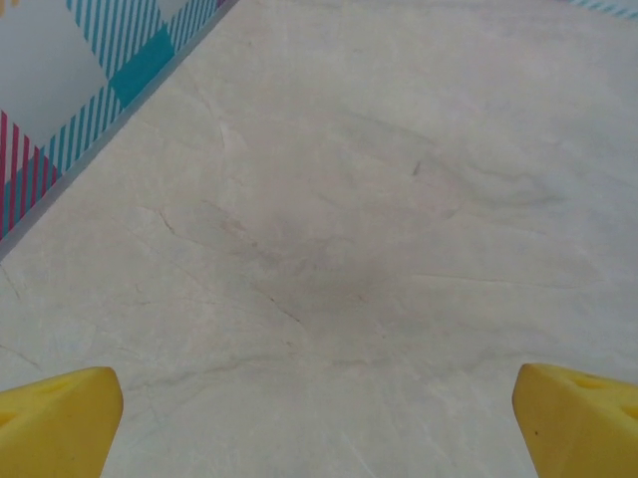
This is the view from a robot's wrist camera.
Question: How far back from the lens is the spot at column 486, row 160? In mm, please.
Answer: 290mm

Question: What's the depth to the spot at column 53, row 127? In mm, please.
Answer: 312mm

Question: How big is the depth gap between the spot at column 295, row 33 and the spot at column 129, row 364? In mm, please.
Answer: 133mm

